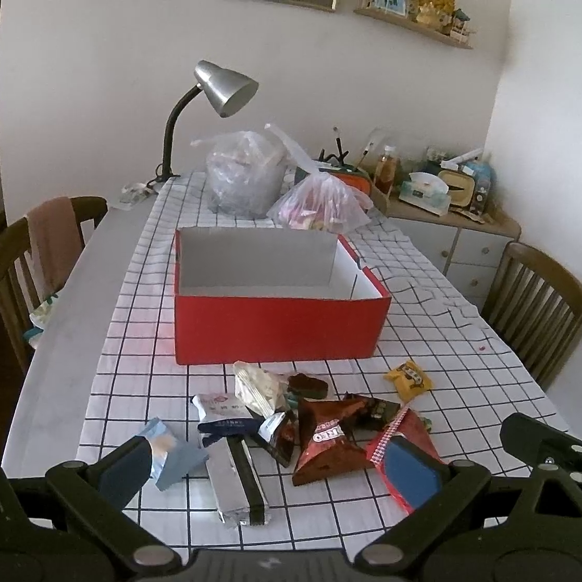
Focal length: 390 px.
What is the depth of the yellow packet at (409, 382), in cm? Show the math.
Physical span ~ 4.7 cm
Endpoints: (399, 365), (417, 395)
Apparent span = sqrt((417 - 399)**2 + (395 - 365)**2) = 35 px
Depth = focal length * physical span / apparent span = 390 * 4.7 / 35 = 52.4 cm
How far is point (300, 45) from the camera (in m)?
0.984
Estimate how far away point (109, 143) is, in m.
1.076
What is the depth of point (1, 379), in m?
1.464
